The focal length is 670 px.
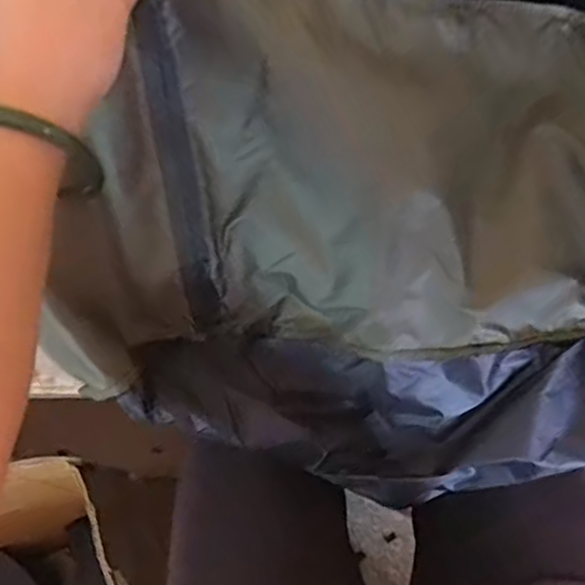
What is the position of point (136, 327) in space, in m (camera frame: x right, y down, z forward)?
(-0.101, 0.026, 0.446)

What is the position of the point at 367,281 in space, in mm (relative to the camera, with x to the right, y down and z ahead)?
(46, -4, 413)

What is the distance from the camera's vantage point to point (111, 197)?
0.416 metres

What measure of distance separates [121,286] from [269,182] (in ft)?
0.375

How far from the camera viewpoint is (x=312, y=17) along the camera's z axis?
15.71 inches

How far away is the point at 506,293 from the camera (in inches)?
16.86

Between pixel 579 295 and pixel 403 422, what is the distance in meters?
0.143

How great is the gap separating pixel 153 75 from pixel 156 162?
4.6cm

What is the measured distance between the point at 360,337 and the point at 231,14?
192 millimetres

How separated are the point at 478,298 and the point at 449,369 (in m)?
0.049

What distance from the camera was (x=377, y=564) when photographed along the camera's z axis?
1081mm

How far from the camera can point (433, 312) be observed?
0.411 m

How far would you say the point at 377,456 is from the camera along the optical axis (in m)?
0.459

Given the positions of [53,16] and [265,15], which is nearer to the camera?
[53,16]

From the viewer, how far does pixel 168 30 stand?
39.9cm

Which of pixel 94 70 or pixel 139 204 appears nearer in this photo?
pixel 94 70

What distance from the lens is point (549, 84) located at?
0.468m

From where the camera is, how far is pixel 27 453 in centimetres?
95.7

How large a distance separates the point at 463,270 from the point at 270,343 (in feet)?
0.446

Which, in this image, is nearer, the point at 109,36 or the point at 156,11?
the point at 109,36

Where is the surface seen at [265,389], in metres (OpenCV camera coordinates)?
(-0.017, 0.068, 0.450)
